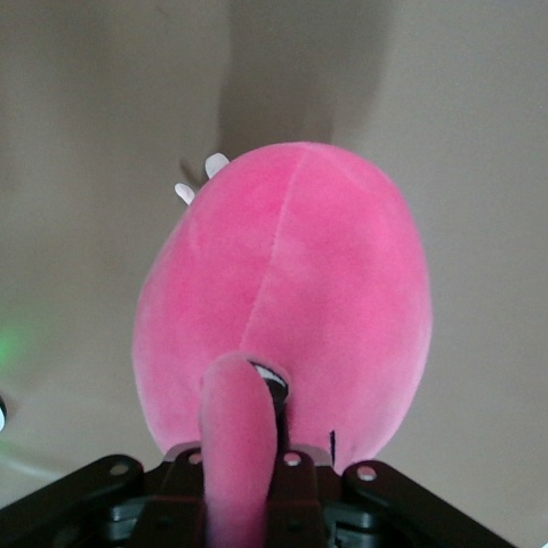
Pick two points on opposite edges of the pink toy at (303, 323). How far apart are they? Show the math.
Actual size ≈ 13.3 cm
Endpoints: (143, 406), (424, 261)
Size in pixels = √((424 - 143)² + (406 - 261)²) = 316 px
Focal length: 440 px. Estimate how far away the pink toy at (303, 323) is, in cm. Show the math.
Depth = focal length · actual size / size in pixels = 440 · 13.3 / 316 = 18.5 cm
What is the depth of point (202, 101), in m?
0.46
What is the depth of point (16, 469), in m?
0.85
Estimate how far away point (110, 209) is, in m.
0.54
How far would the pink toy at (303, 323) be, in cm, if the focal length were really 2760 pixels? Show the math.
Depth = focal length · actual size / size in pixels = 2760 · 13.3 / 316 = 116.2 cm
